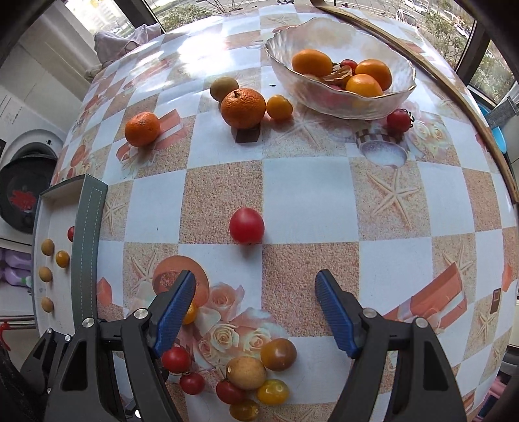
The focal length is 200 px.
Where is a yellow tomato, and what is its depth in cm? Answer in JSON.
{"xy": [279, 107], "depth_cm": 13.7}
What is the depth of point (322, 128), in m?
0.142
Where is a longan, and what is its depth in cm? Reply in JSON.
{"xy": [224, 88], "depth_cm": 15.0}
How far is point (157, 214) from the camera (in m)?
0.157
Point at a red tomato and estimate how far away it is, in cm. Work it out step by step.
Pixel: (247, 226)
Edges: (246, 207), (246, 244)
Size in the image = 244 - 207 = 37 px
True size ~ 2.3 cm
Distance = focal length * true size / size in the image = 200 * 2.3 / 37 = 12.4 cm
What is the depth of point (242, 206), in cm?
14.2
